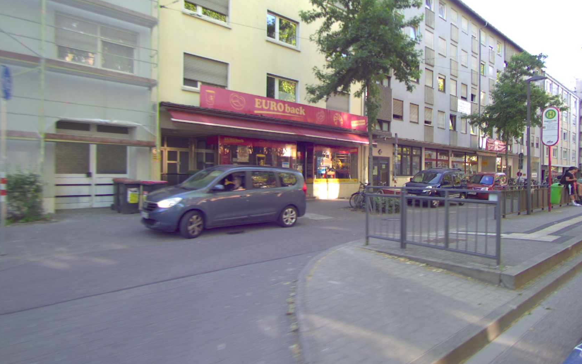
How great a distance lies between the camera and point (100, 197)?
40.7ft

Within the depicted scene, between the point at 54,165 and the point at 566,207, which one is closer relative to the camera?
the point at 54,165

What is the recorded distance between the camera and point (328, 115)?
17.4 metres

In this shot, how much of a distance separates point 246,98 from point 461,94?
21.7 meters

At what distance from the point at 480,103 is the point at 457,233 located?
2809cm

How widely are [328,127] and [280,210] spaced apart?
29.2 feet

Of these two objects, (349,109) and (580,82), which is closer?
(349,109)

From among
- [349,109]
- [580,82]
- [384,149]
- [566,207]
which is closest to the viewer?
[566,207]

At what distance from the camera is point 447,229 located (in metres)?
8.53

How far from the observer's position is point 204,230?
8.78 metres

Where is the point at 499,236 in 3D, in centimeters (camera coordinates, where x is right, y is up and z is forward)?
(421, -106, 691)

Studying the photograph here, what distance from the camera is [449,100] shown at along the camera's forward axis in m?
27.1

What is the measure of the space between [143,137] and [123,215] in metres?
2.95

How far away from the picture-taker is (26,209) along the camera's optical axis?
9.26 meters

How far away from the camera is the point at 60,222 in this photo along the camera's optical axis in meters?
9.47

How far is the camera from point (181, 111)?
1240 centimetres

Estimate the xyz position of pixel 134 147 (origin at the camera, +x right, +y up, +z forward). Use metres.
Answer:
(-5.47, 1.17, 12.50)

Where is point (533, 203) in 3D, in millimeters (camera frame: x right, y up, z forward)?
(8266, -700, 11622)

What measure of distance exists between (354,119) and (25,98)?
45.5ft

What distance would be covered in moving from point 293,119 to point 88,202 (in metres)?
8.44

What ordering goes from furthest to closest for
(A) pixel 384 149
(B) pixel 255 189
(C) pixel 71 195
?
(A) pixel 384 149, (C) pixel 71 195, (B) pixel 255 189

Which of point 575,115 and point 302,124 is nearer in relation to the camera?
point 302,124

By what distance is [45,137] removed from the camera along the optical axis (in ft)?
32.7
